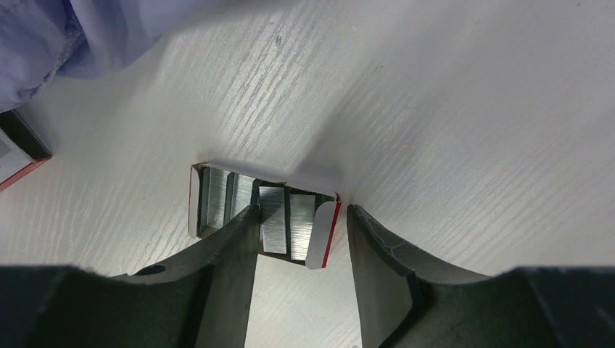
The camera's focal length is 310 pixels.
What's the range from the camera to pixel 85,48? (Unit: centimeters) ~12.7 centimeters
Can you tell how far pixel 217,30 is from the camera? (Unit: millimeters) ~134 millimeters
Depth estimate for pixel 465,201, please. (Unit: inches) ~5.6 inches
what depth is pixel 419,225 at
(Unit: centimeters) ~15.1 centimeters
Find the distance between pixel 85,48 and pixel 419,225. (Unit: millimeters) ~165 millimeters
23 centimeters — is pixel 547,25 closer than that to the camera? yes
